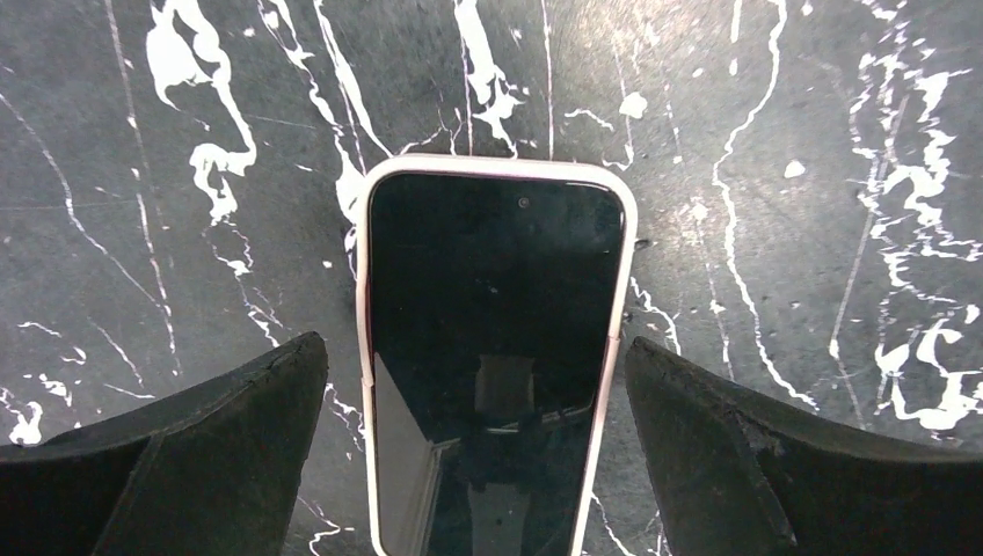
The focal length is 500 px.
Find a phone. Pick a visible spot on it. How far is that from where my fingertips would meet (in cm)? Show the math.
Where the fingertips would meet: at (474, 342), depth ≈ 14.9 cm
Phone: at (496, 238), depth ≈ 13.5 cm
Forward = object depth − fingertip depth = 13.5 − 14.9 = -1.4 cm
Right of the fingertips ≈ 0.6 cm
Down from the fingertips ≈ -3.0 cm
Distance = √(forward² + right² + down²) = √((-1.4)² + 0.6² + (-3.0)²) = 3.4 cm
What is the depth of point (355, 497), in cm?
18.9
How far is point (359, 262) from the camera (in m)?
0.138
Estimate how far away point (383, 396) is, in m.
0.158
